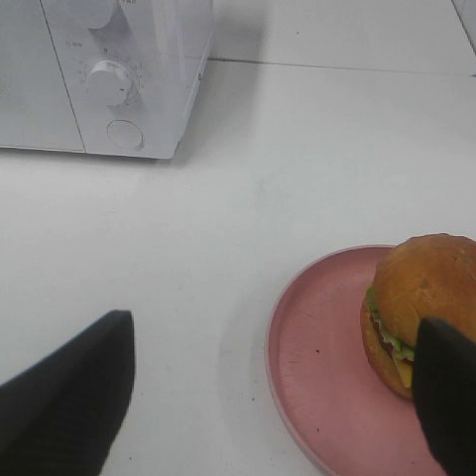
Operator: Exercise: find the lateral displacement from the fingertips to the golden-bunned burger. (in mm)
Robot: right 104 mm
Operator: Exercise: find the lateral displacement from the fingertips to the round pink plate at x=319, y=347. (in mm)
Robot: right 31 mm
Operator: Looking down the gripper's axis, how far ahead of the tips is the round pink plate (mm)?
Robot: approx. 237 mm
